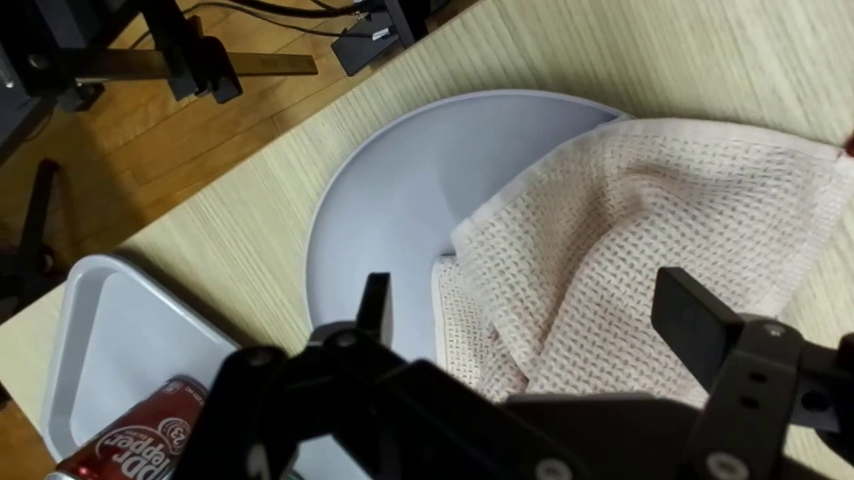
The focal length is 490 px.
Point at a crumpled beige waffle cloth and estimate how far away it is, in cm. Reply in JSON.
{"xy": [640, 253], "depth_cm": 21.8}
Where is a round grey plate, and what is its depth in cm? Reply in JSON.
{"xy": [380, 220], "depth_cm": 29.4}
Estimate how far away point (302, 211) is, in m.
0.313
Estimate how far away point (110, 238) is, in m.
1.430
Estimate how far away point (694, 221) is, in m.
0.218
